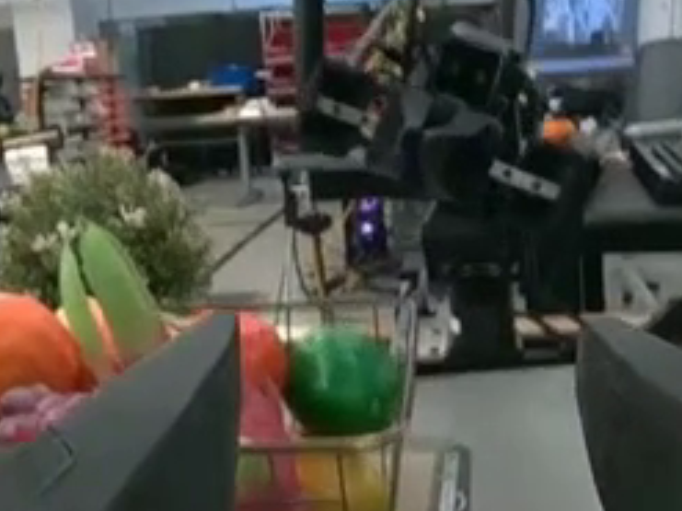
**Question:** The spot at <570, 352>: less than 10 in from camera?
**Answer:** no

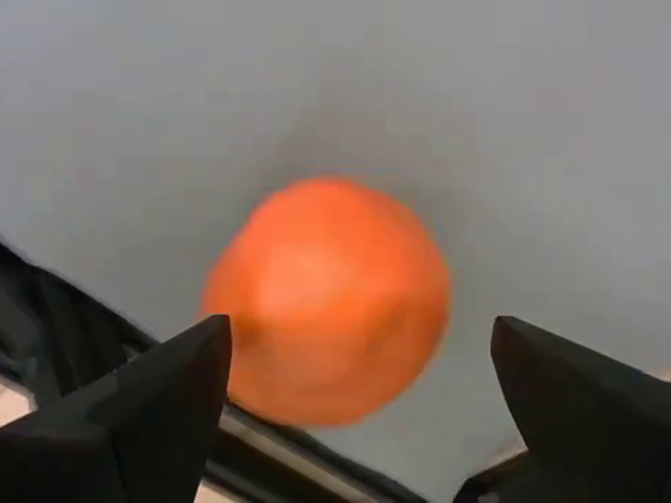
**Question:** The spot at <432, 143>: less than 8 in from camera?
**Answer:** yes

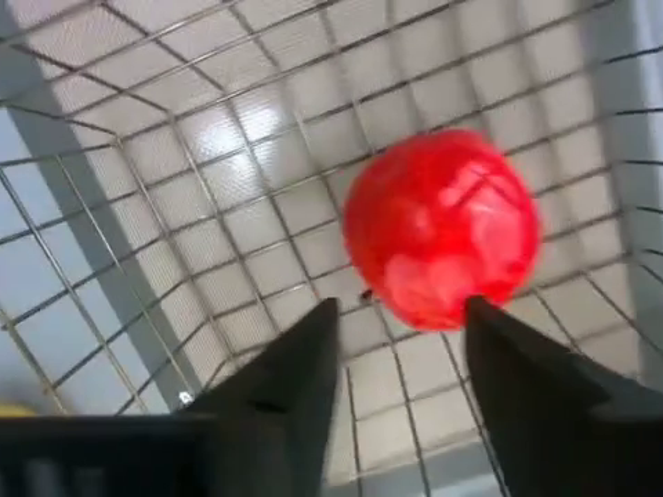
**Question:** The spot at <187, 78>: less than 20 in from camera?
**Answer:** yes

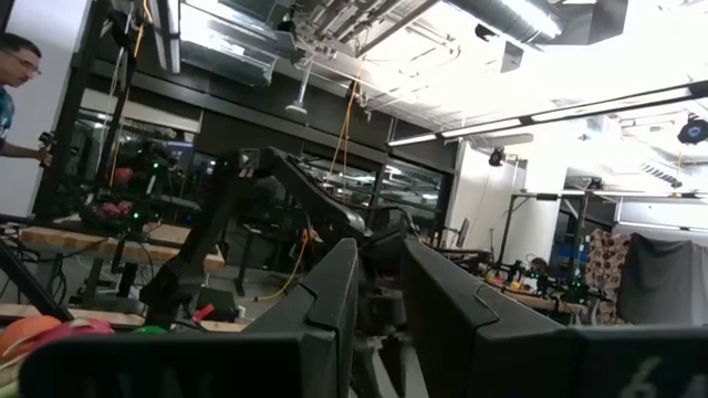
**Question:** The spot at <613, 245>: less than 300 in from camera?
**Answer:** yes

